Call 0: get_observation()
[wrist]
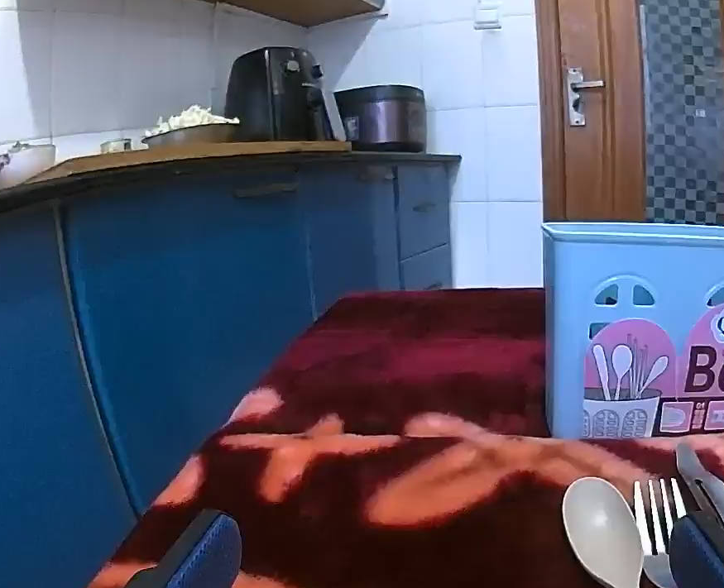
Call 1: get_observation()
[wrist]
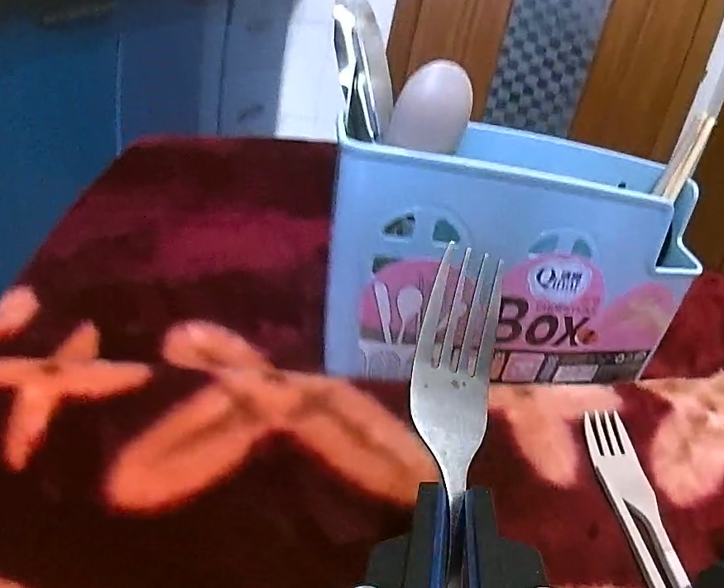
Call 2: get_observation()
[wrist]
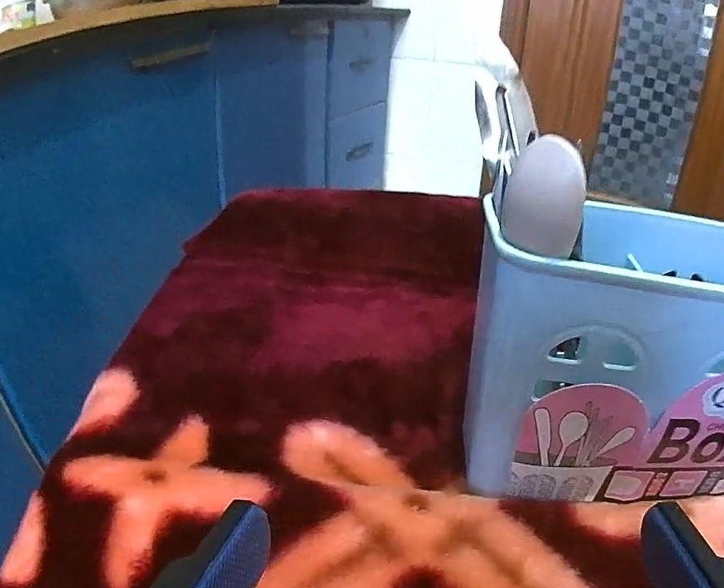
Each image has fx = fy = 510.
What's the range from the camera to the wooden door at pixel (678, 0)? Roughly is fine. ~0.97 m.
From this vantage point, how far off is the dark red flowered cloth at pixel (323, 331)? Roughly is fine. ~0.30 m.
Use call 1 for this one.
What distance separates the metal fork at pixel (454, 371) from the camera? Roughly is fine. ~0.14 m.
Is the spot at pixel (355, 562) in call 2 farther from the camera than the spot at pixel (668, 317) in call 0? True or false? False.
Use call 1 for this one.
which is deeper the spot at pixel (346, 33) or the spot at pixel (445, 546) The spot at pixel (346, 33).
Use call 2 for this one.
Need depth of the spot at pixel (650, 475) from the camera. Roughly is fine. ~0.18 m.
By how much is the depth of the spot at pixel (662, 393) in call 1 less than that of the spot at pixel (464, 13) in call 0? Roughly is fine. 1.17 m.
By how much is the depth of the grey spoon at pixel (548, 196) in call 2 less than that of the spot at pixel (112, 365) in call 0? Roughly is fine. 0.43 m.
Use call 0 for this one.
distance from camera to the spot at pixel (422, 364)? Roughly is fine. ~0.37 m.
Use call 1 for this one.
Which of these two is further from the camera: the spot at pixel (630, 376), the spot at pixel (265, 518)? The spot at pixel (630, 376).
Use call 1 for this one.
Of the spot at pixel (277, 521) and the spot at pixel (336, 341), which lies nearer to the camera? The spot at pixel (277, 521).
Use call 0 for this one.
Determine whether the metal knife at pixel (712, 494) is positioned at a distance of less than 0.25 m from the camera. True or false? True.
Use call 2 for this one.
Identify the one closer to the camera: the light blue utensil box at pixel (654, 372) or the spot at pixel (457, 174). The light blue utensil box at pixel (654, 372).
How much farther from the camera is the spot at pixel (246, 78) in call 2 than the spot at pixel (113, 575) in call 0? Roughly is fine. 0.61 m.
